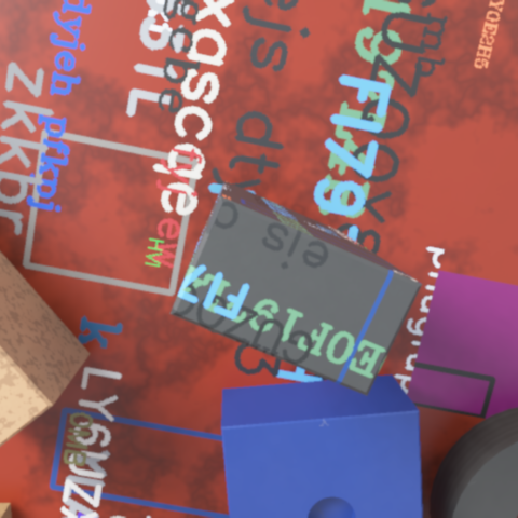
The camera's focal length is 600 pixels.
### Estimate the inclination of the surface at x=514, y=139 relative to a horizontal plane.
roughly 0 degrees

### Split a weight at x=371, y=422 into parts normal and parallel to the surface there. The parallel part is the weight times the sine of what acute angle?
roughly 1 degree

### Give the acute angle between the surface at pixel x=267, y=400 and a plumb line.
roughly 0 degrees

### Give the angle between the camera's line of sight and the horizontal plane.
roughly 80 degrees

